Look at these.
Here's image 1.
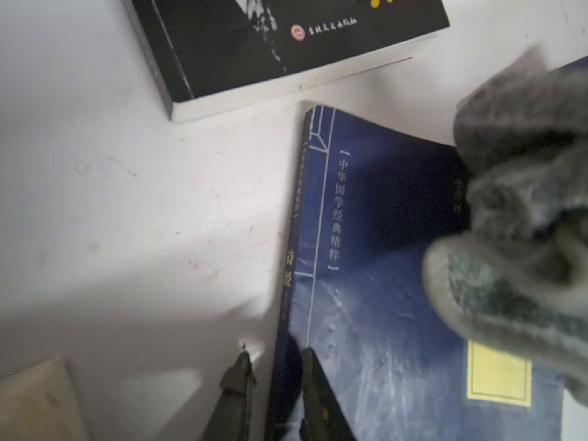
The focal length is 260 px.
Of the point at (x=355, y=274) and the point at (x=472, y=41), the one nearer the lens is the point at (x=355, y=274).
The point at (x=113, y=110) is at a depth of 86 millimetres.
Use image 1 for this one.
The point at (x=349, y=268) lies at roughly 107 millimetres from the camera.
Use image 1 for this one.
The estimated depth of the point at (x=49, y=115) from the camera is 77 millimetres.
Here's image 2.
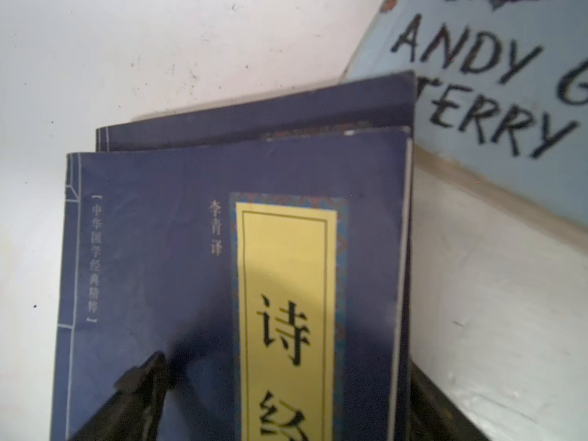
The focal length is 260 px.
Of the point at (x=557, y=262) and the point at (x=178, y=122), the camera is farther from the point at (x=178, y=122).
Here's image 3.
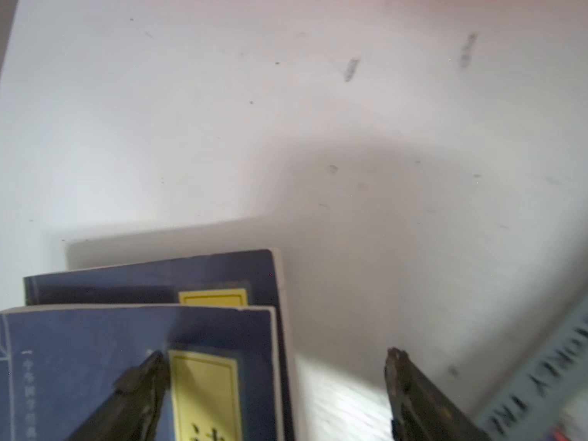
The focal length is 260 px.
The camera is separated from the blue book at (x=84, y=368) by 100 millimetres.
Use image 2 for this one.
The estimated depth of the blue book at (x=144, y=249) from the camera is 99 millimetres.
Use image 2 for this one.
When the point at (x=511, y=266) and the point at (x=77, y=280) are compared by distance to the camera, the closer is the point at (x=511, y=266).
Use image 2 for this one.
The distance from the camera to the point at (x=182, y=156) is 92 millimetres.
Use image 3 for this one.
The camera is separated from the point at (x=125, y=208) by 128 millimetres.
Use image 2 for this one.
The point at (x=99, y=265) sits 108 millimetres from the camera.
